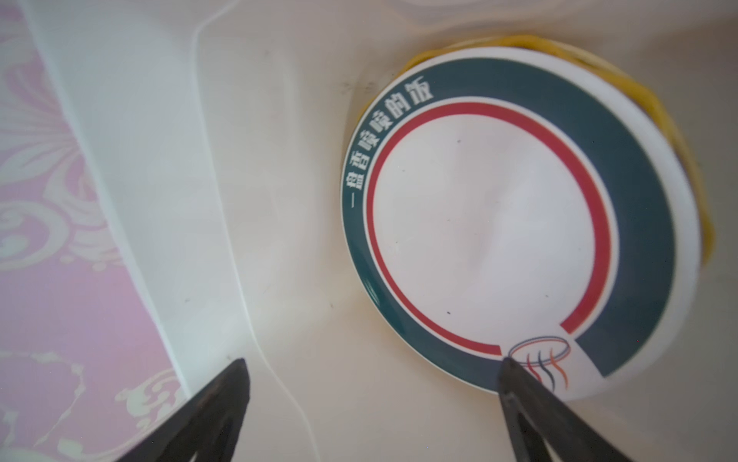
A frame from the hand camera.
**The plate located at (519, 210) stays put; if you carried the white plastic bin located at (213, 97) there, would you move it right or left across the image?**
right

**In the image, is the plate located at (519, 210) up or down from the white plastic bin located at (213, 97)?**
down

